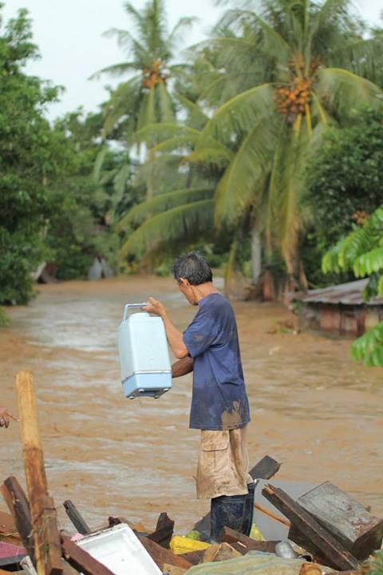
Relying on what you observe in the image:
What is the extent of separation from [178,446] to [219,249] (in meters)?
50.3

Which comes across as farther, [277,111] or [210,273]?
[277,111]

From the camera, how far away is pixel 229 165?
46.0 metres

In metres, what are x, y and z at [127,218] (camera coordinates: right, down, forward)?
(-1.99, -2.14, 52.32)

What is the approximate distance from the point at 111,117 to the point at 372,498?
6429cm

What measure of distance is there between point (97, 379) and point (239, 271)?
26.1 metres

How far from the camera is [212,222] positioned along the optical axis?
165 ft

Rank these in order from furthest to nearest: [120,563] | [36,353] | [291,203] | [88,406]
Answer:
[291,203], [36,353], [88,406], [120,563]

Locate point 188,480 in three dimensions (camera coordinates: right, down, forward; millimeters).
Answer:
(-25, 1749, 15339)

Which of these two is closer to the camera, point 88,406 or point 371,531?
point 371,531

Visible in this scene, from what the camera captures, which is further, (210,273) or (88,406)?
(88,406)

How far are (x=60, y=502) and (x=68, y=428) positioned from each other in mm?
6237

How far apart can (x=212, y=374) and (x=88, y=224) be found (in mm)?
69360

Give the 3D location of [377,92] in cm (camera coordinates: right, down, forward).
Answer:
(427, -449, 3887)

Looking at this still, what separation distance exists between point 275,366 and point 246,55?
48.8 ft

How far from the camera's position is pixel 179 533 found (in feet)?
39.5

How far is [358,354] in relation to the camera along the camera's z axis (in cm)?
1060

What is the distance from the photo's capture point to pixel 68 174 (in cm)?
3875

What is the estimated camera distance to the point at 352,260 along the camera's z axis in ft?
45.9

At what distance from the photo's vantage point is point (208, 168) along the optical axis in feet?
164

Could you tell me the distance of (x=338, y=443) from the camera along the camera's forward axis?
18273 mm

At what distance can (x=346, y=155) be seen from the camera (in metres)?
32.5

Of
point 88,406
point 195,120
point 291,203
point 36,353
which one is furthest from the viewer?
point 195,120
